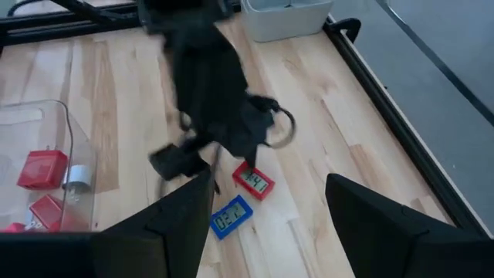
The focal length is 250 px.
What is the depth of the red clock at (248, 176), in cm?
40.0
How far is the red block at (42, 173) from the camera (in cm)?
36.6
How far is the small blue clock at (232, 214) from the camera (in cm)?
35.5
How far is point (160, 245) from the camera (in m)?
0.06
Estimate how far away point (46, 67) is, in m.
0.52
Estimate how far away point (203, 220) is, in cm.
8.8
